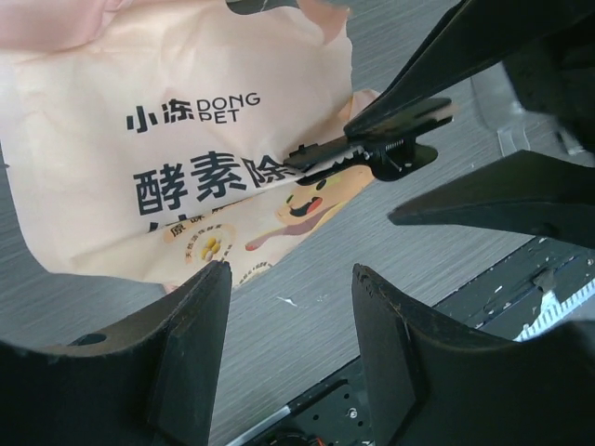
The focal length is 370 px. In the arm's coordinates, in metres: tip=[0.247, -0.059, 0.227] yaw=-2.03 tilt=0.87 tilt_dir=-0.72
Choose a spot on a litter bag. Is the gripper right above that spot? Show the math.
Litter bag: at (153, 116)
Spot straight below the gripper: (246, 244)
Gap right in the picture ≈ -0.054 m
Gap up in the picture ≈ 0.069 m
Picture right, in the arm's axes = (cos(yaw), sin(yaw)) = (cos(-2.03), sin(-2.03)) = (-0.443, -0.896)
Picture up, in the arm's axes = (-sin(yaw), cos(yaw)) = (0.896, -0.443)
Move = gap right * picture right + gap up * picture up = -0.054 * (-0.443, -0.896) + 0.069 * (0.896, -0.443) = (0.086, 0.018) m
Goal = tip + move = (0.247, -0.059) + (0.086, 0.018) = (0.333, -0.041) m
Length of the move = sqrt(0.086^2 + 0.018^2) = 0.088 m
Lined up (within 0.02 m)? 0.088 >= 0.02, so no
